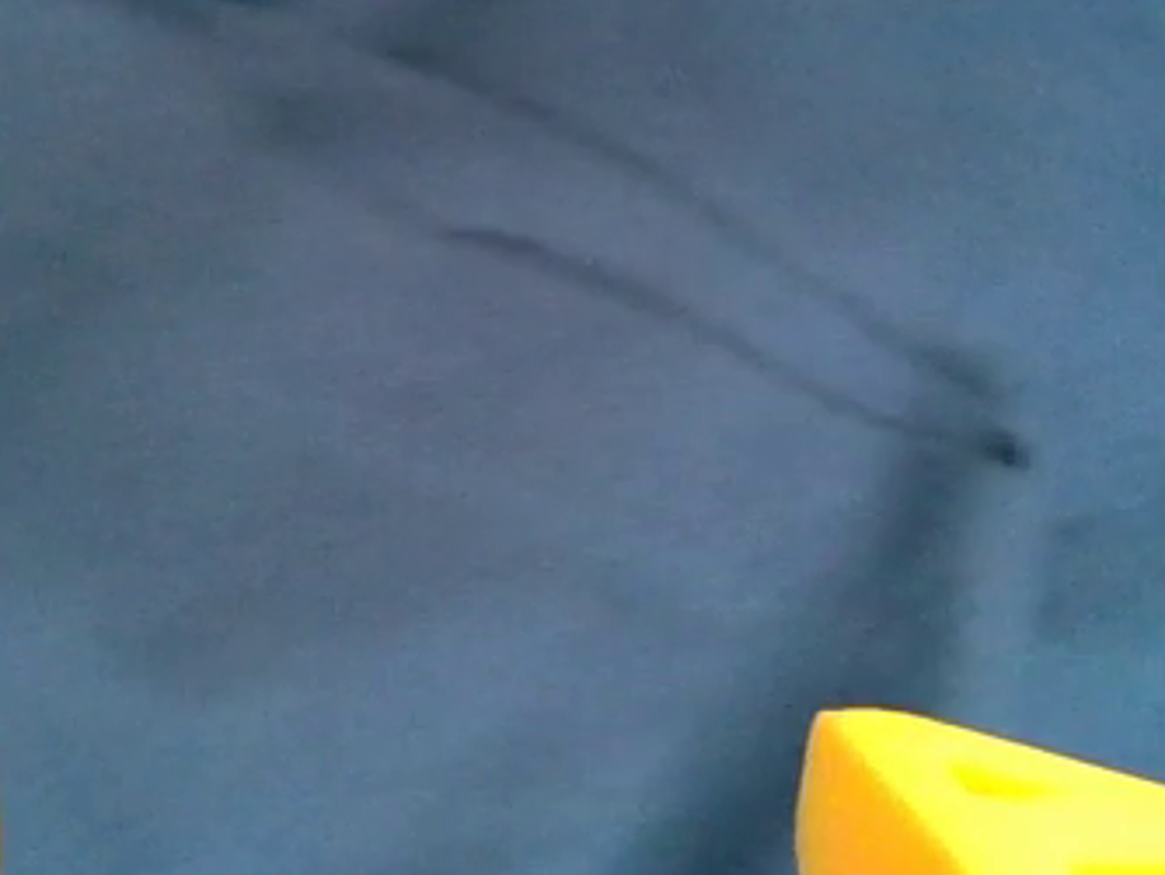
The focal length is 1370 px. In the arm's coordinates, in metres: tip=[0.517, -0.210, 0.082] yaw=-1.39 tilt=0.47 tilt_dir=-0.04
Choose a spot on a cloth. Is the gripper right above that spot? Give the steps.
Cloth: at (350, 134)
Going straight down, the gripper lands at: (330, 588)
Gap right in the image ≈ 0.002 m
Gap up in the image ≈ 0.050 m
Image right, in the arm's axes = (cos(yaw), sin(yaw)) = (cos(-1.39), sin(-1.39)) = (0.180, -0.984)
Image up, in the arm's axes = (-sin(yaw), cos(yaw)) = (0.984, 0.180)
Move = gap right × image right + gap up × image up = 0.002 × (0.180, -0.984) + 0.050 × (0.984, 0.180) = (0.050, 0.007) m
Goal = tip + move = (0.517, -0.210) + (0.050, 0.007) = (0.567, -0.203) m
Length of the move = √(0.050² + 0.007²) = 0.050 m
Lined up (within 0.02 m)? 0.050 ≥ 0.02, so no
